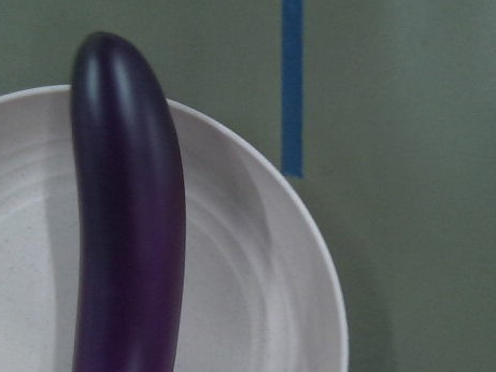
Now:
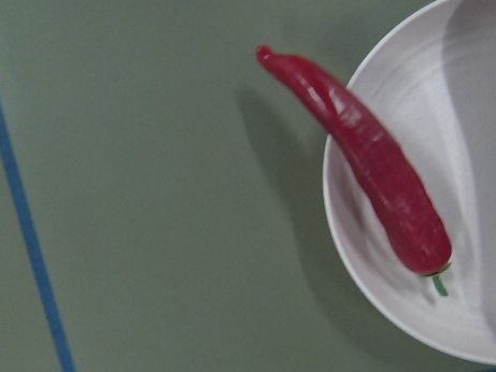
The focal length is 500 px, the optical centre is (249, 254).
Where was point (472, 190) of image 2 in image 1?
[56, 353]
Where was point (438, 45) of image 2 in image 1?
[36, 154]
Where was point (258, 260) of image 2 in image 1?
out of view
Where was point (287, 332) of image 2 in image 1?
out of view
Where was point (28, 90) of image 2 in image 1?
out of view
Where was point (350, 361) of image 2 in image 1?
out of view
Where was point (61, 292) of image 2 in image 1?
out of view
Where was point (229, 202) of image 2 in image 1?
out of view
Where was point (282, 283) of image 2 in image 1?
out of view
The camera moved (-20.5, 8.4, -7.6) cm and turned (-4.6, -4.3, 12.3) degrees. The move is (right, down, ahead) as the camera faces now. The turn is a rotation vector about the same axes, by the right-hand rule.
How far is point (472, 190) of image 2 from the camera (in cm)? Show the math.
In image 1: (56, 353)
Lens distortion: small
With the camera's turn undone = (56, 353) rotated by (4.6, 4.3, -12.3) degrees = (120, 344)
Shift in x = 120 - 472 = -352 px
Pixels from centre = 120 - 249 = -129 px
Depth = (focal length * move right - pixels from centre * move ahead) / shift = (500 * (-20.5) - (-129) * (-7.6)) / (-352) = (-10250 - 980.4) / (-352) = -11230.4 / (-352) = 31.9 cm
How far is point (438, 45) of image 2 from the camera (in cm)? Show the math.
In image 1: (36, 154)
Lens distortion: small
With the camera's turn undone = (36, 154) rotated by (4.6, 4.3, -12.3) degrees = (56, 159)
Shift in x = 56 - 438 = -382 px
Pixels from centre = 56 - 249 = -193 px
Depth = (focal length * move right - pixels from centre * move ahead) / shift = (500 * (-20.5) - (-193) * (-7.6)) / (-382) = (-10250 - 1466.8) / (-382) = -11716.8 / (-382) = 30.7 cm
